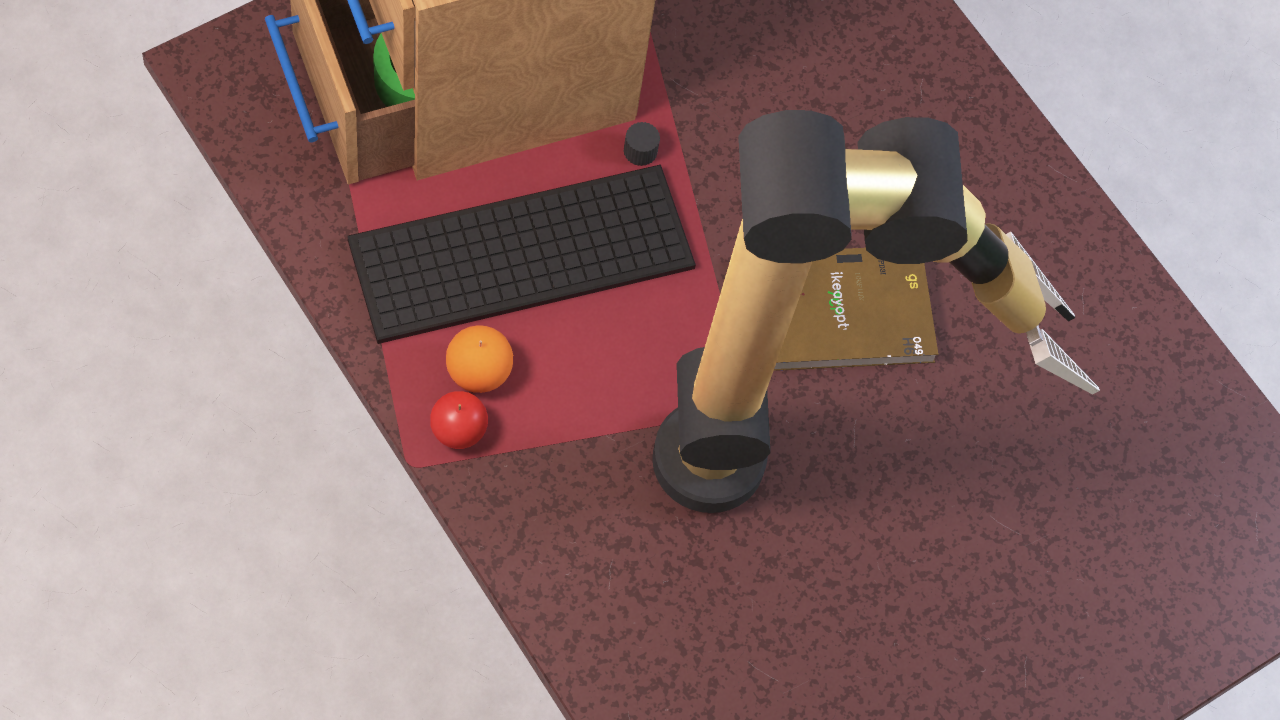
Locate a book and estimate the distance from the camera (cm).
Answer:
(860, 315), 276.5 cm

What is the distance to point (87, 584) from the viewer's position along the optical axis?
347.1 centimetres

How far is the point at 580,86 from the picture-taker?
2.756 meters

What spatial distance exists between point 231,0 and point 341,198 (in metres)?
1.187

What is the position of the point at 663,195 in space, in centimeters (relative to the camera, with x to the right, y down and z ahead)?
(2.6, -18.2, 281.1)

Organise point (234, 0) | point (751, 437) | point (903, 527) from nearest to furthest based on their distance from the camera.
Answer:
point (751, 437), point (903, 527), point (234, 0)

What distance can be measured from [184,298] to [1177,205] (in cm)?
149.5

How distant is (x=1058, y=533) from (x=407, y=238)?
2.517 feet

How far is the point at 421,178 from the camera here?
9.227 ft

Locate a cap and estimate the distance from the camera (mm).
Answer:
(641, 143), 2820 mm

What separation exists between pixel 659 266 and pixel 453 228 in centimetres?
22.8

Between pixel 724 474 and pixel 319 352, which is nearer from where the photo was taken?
pixel 724 474

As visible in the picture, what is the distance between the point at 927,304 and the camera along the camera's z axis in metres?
2.777

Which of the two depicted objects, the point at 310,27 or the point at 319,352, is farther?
the point at 319,352

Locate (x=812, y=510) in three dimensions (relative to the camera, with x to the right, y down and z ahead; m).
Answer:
(0.182, 0.159, 2.686)

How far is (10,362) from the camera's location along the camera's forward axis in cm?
360.1

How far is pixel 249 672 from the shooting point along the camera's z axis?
135.34 inches

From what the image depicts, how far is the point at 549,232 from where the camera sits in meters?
2.780

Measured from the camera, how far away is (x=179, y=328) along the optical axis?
3645 millimetres
